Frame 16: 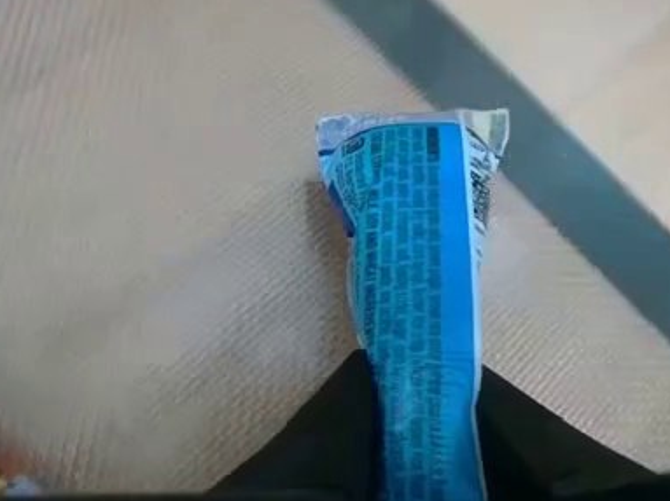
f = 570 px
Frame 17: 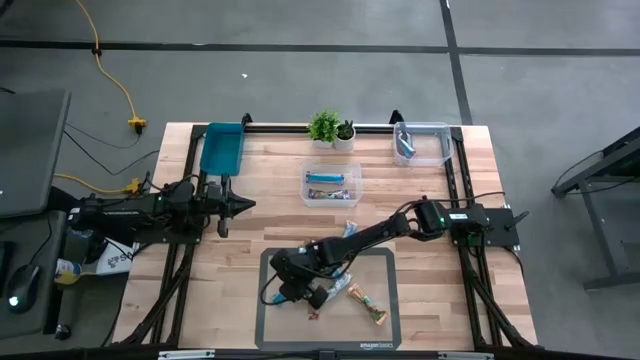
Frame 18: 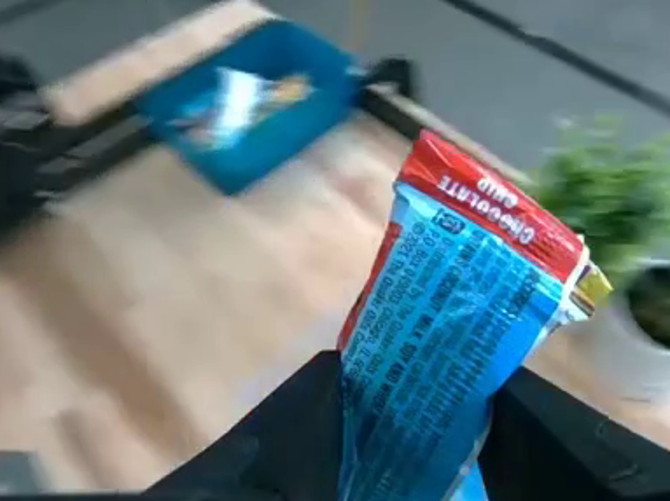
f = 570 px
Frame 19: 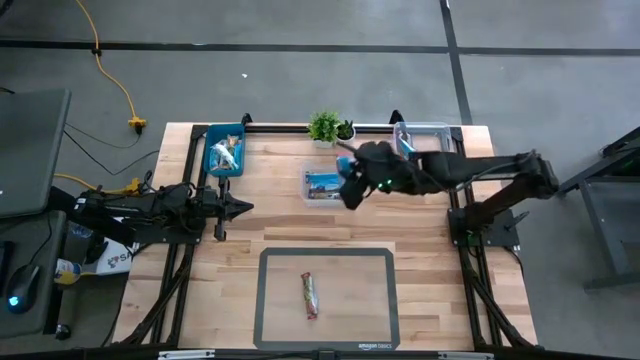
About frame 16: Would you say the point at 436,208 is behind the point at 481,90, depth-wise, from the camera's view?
no
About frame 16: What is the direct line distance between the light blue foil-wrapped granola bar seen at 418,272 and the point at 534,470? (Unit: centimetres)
4.1 cm or so.
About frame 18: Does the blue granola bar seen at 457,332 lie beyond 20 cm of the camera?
no
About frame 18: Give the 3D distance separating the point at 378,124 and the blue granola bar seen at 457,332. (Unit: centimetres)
My estimate is 54.7 cm.
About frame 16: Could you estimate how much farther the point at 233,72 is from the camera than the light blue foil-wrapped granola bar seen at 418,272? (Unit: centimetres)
The point at 233,72 sits 5.3 cm further back.
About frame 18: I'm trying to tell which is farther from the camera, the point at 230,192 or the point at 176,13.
The point at 176,13.
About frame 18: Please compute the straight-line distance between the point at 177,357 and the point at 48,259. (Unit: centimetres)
approx 18.5 cm
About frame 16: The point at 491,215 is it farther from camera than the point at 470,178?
yes
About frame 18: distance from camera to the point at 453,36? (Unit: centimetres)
The point at 453,36 sits about 215.9 cm away.
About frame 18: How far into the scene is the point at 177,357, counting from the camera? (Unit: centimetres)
The camera is 46.8 cm from the point at 177,357.
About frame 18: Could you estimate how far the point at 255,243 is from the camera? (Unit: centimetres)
53.4 cm from the camera.
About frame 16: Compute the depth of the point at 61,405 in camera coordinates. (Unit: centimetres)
I'd say 11.6 cm.
